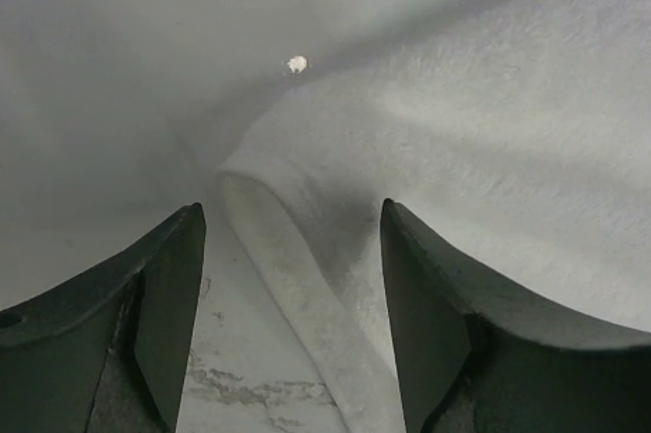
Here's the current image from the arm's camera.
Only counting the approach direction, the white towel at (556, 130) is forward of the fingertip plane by 0.04 m.
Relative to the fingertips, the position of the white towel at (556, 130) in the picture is higher.
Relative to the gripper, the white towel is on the right.
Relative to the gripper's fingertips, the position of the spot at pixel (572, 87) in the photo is higher.
